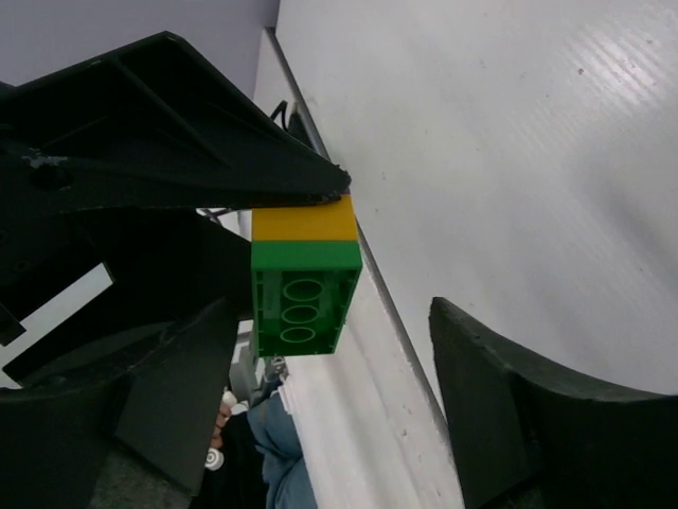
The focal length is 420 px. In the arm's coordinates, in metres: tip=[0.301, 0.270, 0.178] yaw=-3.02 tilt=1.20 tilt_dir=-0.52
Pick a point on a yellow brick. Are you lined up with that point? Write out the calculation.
Yellow brick: pixel (331, 222)
Where the gripper would land if lowered straight down: (622, 249)
Gap right in the image: about 0.013 m, ignoring height (the point only appears left of the landing spot because of the viewpoint)
Gap up in the image: about 0.033 m
Image right, in the arm's axes = (cos(yaw), sin(yaw)) = (cos(-3.02), sin(-3.02)) = (-0.993, -0.121)
Image up, in the arm's axes = (-sin(yaw), cos(yaw)) = (0.121, -0.993)
Move = gap right * image right + gap up * image up = 0.013 * (-0.993, -0.121) + 0.033 * (0.121, -0.993) = (-0.009, -0.034) m
Goal = tip + move = (0.301, 0.270) + (-0.009, -0.034) = (0.292, 0.236) m
Length of the move = sqrt((-0.009)^2 + (-0.034)^2) = 0.035 m
Lined up (within 0.02 m)? 0.035 >= 0.02, so no
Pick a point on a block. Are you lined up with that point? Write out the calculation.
Block: pixel (304, 281)
Where the gripper would land if lowered straight down: (622, 249)
Gap right in the image: about 0.015 m, ignoring height (the point only appears left of the landing spot because of the viewpoint)
Gap up in the image: about 0.016 m, ignoring height (the point only appears below the landing spot because of the viewpoint)
Image right, in the arm's axes = (cos(yaw), sin(yaw)) = (cos(-3.02), sin(-3.02)) = (-0.993, -0.121)
Image up, in the arm's axes = (-sin(yaw), cos(yaw)) = (0.121, -0.993)
Move = gap right * image right + gap up * image up = 0.015 * (-0.993, -0.121) + 0.016 * (0.121, -0.993) = (-0.013, -0.018) m
Goal = tip + move = (0.301, 0.270) + (-0.013, -0.018) = (0.288, 0.252) m
Length of the move = sqrt((-0.013)^2 + (-0.018)^2) = 0.022 m
Lined up (within 0.02 m)? 0.022 >= 0.02, so no
